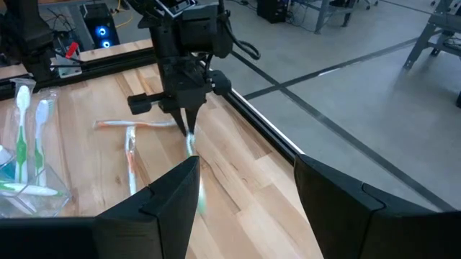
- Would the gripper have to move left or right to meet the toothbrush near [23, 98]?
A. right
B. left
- B
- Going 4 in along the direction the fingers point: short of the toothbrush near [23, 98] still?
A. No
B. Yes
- B
